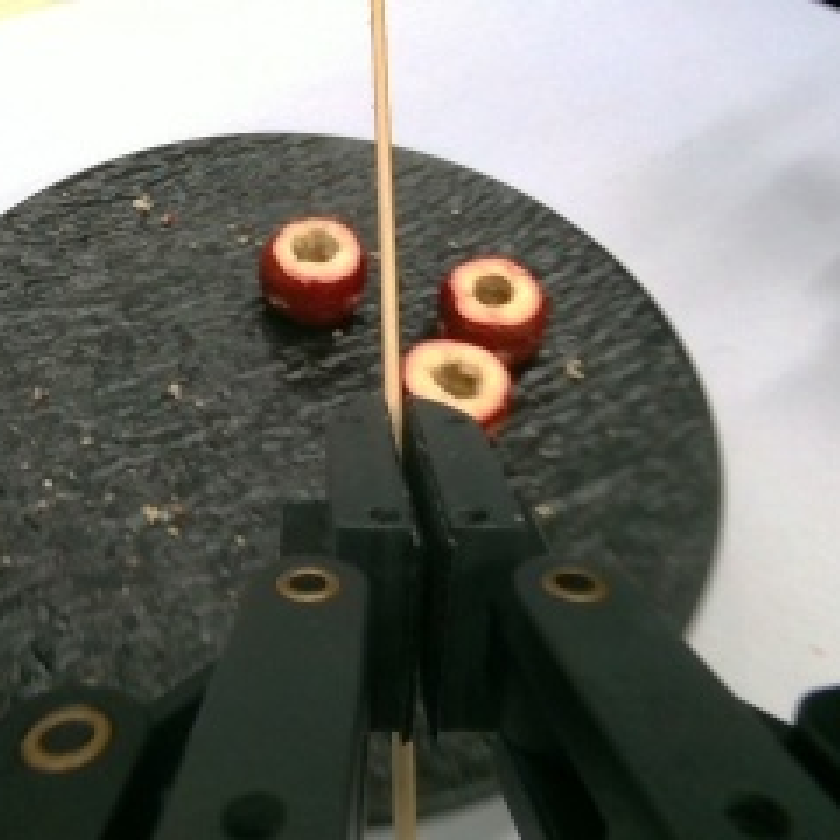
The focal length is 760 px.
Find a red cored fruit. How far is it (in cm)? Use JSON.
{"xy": [316, 253], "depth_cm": 22.0}
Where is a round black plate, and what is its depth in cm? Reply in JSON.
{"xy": [99, 407], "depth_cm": 19.4}
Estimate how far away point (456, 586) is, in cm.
7.5
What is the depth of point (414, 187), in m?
0.25
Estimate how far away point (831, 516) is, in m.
0.21
